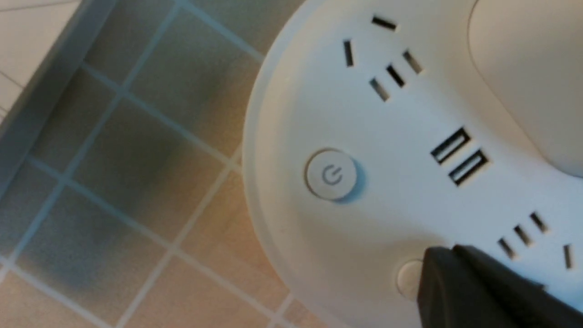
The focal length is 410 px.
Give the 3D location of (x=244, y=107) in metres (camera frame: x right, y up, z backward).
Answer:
(-0.020, 0.023, -0.148)

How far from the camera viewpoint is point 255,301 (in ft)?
0.502

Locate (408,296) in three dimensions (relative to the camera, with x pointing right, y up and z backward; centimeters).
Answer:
(3.2, -3.7, -12.2)

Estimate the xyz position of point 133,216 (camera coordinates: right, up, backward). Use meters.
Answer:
(-0.060, -0.016, -0.149)

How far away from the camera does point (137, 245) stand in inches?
5.90

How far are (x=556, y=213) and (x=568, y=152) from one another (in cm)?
2.2

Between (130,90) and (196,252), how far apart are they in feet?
0.204

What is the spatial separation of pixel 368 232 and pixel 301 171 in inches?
1.05

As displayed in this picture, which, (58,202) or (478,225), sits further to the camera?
(58,202)

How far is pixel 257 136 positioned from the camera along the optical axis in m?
0.121

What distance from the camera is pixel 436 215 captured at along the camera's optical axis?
0.400 feet

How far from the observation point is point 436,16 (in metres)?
0.119

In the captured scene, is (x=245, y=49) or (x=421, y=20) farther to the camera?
(x=245, y=49)

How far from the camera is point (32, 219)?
0.148 meters

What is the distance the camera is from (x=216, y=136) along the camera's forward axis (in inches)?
5.84

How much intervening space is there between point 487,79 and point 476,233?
0.045 meters

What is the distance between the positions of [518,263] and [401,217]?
0.125 ft

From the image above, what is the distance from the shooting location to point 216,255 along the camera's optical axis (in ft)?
0.496

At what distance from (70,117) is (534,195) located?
0.505 feet

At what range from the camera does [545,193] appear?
12.3cm

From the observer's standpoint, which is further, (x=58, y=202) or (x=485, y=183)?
(x=58, y=202)
